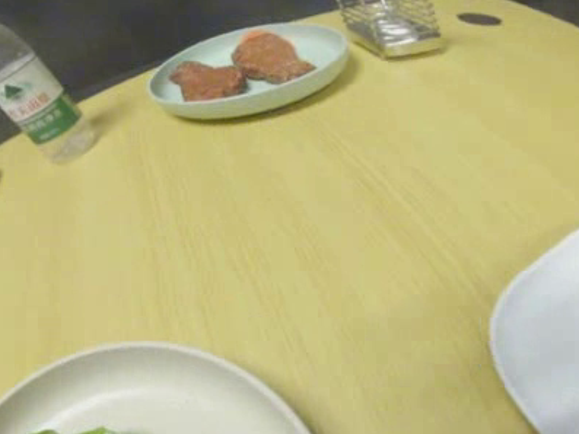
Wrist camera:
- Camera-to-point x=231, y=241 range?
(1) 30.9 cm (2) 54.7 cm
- 1
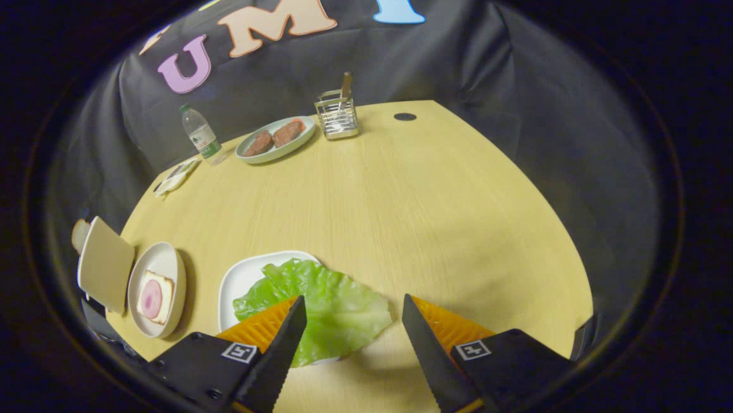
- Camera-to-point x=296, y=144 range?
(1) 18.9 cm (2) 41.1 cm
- 2
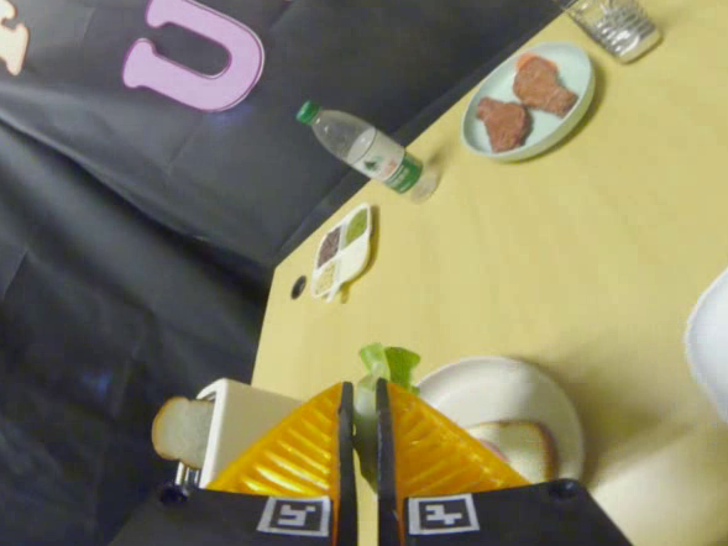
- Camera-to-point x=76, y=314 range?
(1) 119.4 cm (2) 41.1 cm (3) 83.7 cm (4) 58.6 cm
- 3
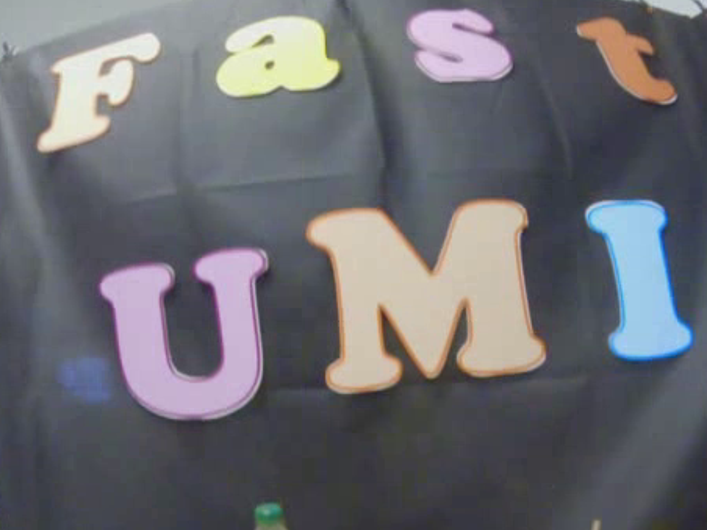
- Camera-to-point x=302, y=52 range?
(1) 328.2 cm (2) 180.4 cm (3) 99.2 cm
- 3
